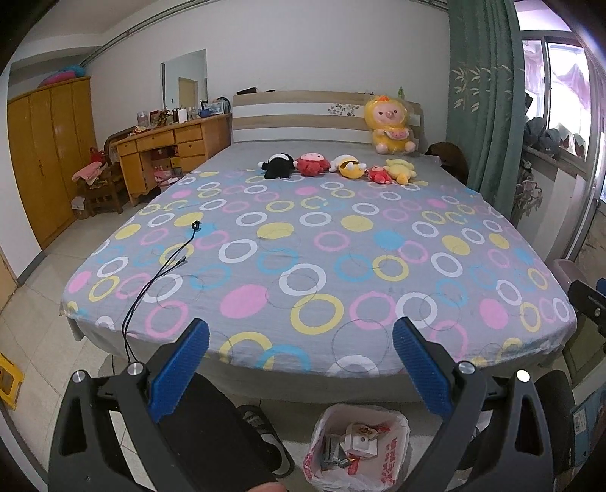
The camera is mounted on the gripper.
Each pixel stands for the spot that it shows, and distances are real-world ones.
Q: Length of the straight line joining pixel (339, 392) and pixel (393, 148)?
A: 175.3 cm
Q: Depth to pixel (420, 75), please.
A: 145.0 cm
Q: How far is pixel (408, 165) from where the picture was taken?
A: 114.7 cm
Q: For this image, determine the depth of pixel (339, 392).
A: 42.6 cm
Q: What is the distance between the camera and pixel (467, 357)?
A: 34.6 cm
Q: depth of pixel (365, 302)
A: 46.9 cm
